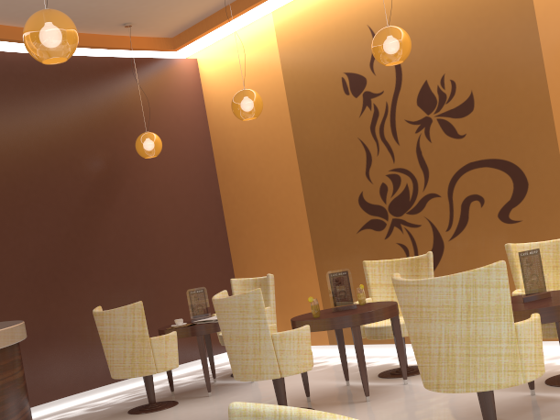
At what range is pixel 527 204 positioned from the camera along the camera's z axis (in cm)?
703

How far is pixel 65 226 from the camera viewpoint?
8.72m

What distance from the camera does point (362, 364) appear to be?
6.19m

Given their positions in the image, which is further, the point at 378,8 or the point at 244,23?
the point at 244,23

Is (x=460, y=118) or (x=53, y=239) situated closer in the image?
(x=460, y=118)

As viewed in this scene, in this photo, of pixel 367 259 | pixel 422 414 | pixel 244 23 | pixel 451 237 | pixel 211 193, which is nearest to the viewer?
pixel 422 414

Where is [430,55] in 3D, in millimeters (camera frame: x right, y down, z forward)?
(1375, -1413, 7637)

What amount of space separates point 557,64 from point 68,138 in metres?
5.08

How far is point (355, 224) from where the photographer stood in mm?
8565

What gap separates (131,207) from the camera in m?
9.38

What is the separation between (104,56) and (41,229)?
7.95 ft

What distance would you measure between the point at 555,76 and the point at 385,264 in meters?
2.17

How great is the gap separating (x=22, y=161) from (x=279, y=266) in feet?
10.3

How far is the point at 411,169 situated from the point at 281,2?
244 cm

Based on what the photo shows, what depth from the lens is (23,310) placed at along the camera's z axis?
815 centimetres

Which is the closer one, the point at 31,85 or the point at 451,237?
the point at 451,237

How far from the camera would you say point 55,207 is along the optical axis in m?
8.67

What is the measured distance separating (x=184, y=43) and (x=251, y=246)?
8.38ft

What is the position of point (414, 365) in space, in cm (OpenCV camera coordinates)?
(123, 142, 745)

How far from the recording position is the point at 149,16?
353 inches

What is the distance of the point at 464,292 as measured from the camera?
4279 millimetres

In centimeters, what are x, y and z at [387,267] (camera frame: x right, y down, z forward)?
(99, 53, 756)

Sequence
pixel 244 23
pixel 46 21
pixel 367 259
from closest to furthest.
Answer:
1. pixel 46 21
2. pixel 367 259
3. pixel 244 23
